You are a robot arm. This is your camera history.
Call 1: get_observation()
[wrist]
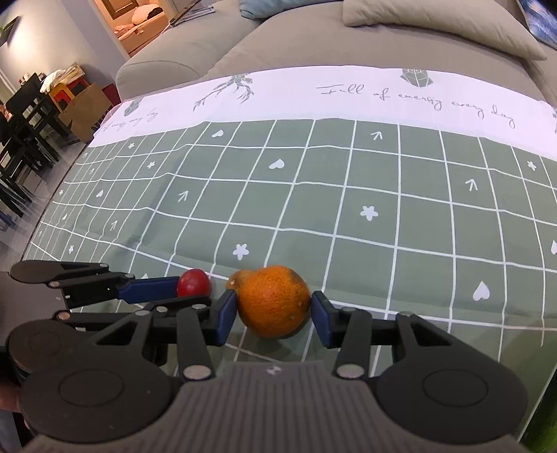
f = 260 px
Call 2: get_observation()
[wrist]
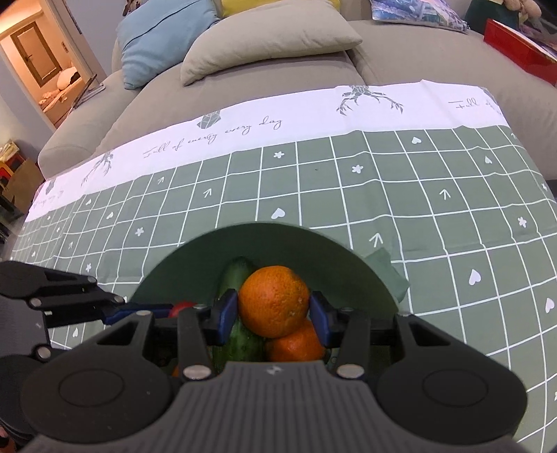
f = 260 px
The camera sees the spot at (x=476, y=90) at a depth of 32.3 cm.
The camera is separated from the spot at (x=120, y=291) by 27.4 cm.
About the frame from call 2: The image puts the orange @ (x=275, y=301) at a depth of 13.3 cm.
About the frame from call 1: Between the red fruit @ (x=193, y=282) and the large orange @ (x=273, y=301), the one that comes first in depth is the large orange.
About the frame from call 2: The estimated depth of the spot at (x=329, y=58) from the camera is 48.5 cm.
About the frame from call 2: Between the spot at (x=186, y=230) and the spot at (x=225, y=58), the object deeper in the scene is the spot at (x=225, y=58).
